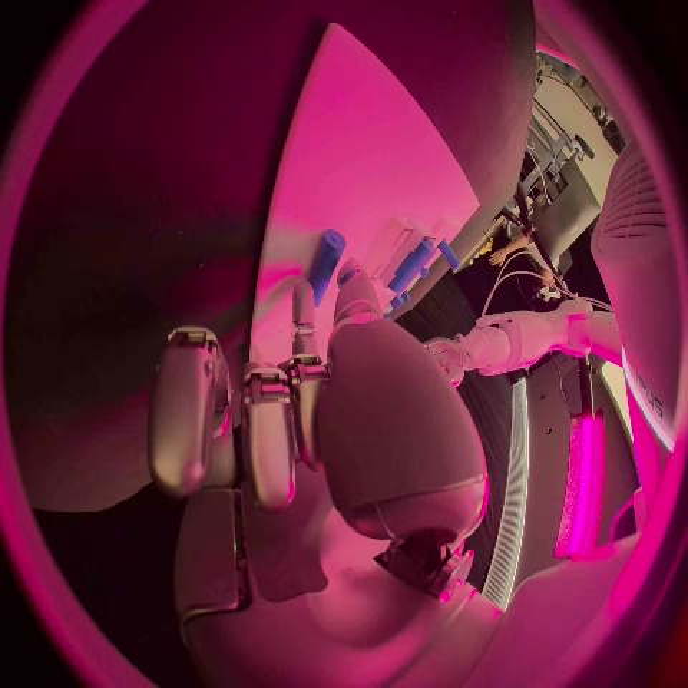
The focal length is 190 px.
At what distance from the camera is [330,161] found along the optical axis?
7.6 centimetres

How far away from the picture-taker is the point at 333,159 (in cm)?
7.6

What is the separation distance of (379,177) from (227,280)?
0.336ft

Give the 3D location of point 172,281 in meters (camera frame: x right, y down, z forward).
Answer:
(-0.077, -0.023, 0.068)

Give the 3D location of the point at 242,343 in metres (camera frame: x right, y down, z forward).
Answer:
(-0.081, 0.000, 0.152)

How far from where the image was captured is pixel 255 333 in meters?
0.147

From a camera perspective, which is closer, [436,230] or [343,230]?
[343,230]

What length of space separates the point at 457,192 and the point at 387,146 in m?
0.160

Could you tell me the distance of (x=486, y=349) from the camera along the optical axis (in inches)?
13.40

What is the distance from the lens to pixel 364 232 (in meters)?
0.141

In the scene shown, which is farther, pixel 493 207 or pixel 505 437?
pixel 505 437

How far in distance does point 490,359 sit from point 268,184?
1.487 ft

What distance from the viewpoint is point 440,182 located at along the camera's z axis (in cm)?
14.3

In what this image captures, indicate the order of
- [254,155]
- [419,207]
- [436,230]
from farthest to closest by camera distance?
[436,230]
[419,207]
[254,155]

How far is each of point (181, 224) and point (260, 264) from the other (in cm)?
4.8

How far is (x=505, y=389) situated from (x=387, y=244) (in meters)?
3.111

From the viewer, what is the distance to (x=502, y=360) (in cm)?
32.7

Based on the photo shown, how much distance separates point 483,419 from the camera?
63.00 inches

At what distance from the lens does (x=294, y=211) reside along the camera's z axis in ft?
0.285

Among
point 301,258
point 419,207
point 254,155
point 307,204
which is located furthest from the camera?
point 419,207

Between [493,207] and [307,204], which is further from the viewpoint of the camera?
[493,207]

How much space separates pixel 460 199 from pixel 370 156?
7.93 inches

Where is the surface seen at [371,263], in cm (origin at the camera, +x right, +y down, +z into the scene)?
(3.2, -6.2, 17.8)
